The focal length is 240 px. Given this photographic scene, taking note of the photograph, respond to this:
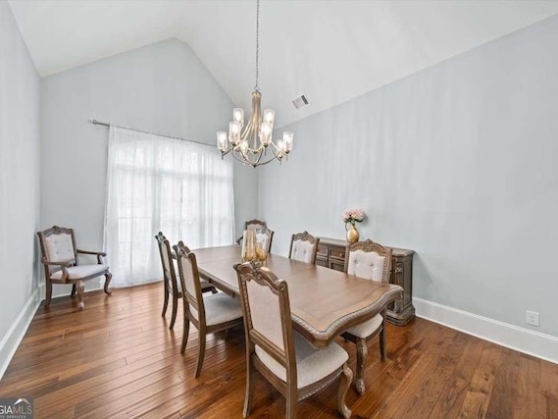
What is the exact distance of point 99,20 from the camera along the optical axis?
9.80ft

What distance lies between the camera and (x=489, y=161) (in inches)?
101

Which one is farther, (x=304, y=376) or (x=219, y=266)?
(x=219, y=266)

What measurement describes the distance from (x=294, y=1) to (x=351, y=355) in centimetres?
419

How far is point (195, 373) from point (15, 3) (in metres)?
3.61

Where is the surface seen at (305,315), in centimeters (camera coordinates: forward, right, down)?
(142, 16, 62)

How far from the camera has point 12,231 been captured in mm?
2324

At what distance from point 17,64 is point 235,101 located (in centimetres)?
345

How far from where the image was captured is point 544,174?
225cm

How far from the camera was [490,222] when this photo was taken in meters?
2.56

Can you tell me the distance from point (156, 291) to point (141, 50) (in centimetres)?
406

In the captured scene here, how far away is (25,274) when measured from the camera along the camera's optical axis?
9.17 ft

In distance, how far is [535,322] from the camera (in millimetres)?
2282

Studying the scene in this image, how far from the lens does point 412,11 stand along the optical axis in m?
2.63

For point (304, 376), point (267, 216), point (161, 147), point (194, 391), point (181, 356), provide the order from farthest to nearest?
point (267, 216) > point (161, 147) > point (181, 356) > point (194, 391) > point (304, 376)

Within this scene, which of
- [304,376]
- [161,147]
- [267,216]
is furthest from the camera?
[267,216]

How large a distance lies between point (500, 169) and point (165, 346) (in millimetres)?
3844

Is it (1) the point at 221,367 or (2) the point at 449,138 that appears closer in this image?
(1) the point at 221,367

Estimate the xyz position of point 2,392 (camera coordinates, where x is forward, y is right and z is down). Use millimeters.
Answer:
(1771, -1951, 1295)

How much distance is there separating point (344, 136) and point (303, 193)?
4.26 ft

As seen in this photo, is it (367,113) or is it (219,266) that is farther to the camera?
(367,113)

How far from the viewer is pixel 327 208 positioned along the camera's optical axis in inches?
168

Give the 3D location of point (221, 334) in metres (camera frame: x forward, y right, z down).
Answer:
(2.66, -0.62, 1.35)
